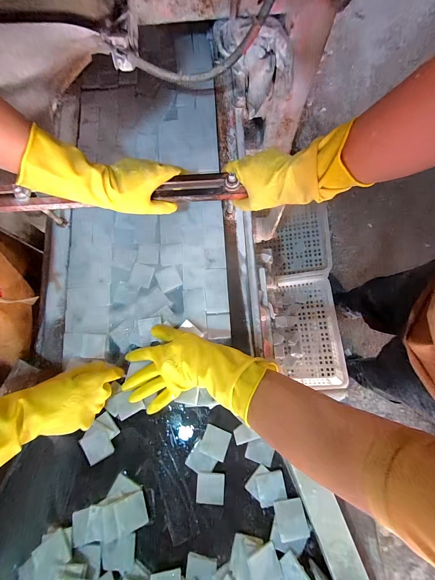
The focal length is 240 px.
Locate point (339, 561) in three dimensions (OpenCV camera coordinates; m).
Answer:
(0.188, 0.418, 0.369)

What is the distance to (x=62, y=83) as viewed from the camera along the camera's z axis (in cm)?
59.4

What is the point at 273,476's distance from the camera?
43.7 centimetres

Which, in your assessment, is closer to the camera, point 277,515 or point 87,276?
point 277,515

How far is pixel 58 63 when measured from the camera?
21.73 inches

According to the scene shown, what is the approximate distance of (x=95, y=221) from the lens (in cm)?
54.0

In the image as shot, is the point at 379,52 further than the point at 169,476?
Yes

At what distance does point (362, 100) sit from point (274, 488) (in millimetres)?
2090

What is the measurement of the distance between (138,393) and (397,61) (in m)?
2.633

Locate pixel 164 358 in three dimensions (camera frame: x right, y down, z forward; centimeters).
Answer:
(-9.6, 12.6, 43.8)

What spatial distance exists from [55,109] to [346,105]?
5.692ft

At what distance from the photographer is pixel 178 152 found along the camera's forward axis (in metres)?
0.597

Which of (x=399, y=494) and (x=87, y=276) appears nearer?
(x=399, y=494)

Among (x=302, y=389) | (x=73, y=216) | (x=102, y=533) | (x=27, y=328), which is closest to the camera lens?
(x=302, y=389)

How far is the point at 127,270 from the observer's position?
537 millimetres

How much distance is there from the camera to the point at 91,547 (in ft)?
1.299

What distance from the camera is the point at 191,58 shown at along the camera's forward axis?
2.197 feet

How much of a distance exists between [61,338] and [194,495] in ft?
1.293

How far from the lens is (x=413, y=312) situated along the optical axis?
18.65 inches

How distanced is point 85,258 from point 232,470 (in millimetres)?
525

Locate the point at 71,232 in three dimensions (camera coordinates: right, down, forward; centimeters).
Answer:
(-33.2, -13.0, 54.4)

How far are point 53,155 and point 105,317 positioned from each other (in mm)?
307

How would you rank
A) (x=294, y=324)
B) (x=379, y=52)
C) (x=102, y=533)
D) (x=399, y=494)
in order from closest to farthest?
(x=399, y=494), (x=102, y=533), (x=294, y=324), (x=379, y=52)
